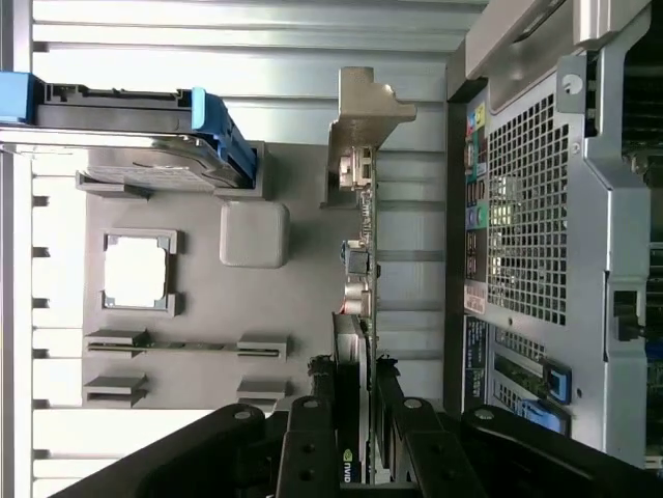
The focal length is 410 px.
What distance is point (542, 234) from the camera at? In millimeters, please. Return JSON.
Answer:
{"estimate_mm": 204}
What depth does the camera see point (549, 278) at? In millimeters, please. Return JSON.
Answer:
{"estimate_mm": 201}
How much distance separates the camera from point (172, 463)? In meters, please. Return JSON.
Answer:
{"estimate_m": 0.080}
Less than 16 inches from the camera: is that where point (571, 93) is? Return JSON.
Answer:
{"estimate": true}
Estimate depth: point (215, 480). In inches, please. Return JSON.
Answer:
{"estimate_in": 3.6}
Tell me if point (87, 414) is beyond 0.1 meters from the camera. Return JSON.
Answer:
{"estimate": true}
